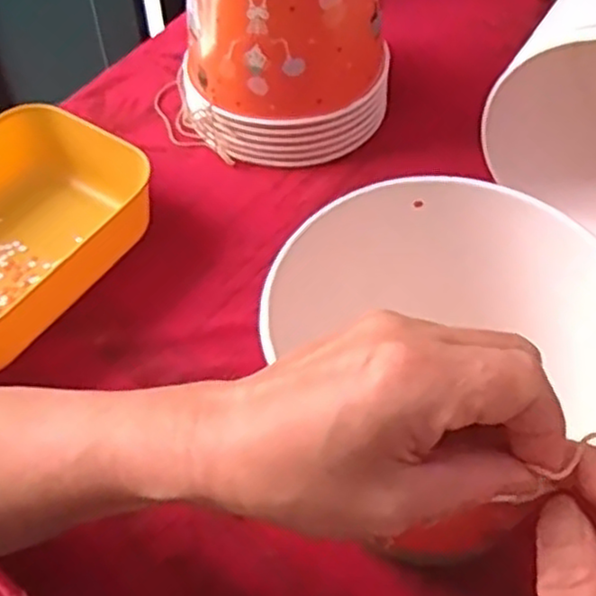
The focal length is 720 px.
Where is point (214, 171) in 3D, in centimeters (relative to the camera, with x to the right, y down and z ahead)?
(-6.7, -10.1, 56.8)

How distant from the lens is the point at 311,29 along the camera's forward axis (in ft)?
1.58

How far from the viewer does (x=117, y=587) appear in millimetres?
402

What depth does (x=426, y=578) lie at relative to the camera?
38.7 cm

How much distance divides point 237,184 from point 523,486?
35.6cm

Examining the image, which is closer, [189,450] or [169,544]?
[189,450]

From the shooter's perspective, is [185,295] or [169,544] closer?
[169,544]

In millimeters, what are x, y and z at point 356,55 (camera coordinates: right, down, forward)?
(42, -177, 517)

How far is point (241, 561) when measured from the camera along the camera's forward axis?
40.6 centimetres

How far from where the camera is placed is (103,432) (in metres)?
0.27

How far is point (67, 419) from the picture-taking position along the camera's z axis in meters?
0.29

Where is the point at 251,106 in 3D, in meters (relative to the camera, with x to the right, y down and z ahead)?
(-0.035, -0.143, 0.529)

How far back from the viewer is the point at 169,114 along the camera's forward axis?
1.990 feet

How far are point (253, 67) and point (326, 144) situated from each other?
0.297ft

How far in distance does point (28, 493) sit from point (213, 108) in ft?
1.12

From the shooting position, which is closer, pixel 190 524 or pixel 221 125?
pixel 190 524

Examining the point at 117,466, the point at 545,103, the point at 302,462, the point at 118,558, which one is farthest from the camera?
the point at 545,103

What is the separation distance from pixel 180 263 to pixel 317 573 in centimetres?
21.8

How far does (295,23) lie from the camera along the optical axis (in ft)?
1.57

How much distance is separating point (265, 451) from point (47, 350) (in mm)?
273

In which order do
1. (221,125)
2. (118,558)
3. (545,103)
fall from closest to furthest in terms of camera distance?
(118,558)
(545,103)
(221,125)

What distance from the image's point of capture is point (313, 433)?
23.1cm
